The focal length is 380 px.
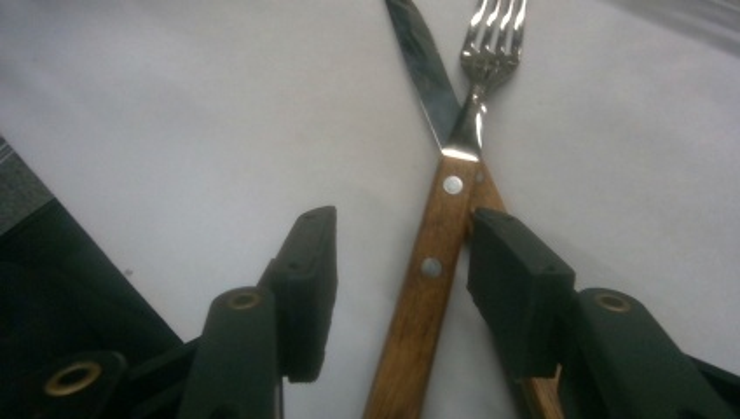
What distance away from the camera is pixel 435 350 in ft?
0.358

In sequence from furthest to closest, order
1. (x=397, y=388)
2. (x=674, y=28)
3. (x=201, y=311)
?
(x=674, y=28), (x=201, y=311), (x=397, y=388)

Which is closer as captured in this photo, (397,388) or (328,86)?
(397,388)

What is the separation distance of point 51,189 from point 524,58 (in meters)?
0.211

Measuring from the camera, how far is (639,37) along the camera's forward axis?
157 mm

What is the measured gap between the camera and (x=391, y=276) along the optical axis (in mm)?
132

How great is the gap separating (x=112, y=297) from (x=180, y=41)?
0.414 ft

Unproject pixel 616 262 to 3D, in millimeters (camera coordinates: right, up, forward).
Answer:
(82, -18, 125)

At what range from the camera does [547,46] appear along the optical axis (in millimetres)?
161

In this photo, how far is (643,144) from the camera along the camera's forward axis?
0.140m

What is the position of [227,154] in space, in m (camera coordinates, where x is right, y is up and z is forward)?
(-0.059, 0.023, 0.159)

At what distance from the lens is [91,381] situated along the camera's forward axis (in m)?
0.051

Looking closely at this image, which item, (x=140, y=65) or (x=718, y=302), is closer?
(x=718, y=302)

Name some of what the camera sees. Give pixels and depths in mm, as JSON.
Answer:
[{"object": "knife", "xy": [428, 262], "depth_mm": 115}, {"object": "fork", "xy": [487, 53], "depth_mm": 161}]

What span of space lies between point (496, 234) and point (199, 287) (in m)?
0.108

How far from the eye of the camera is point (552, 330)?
0.070 metres

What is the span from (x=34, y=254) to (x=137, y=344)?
65 millimetres

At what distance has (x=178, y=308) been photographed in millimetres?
136
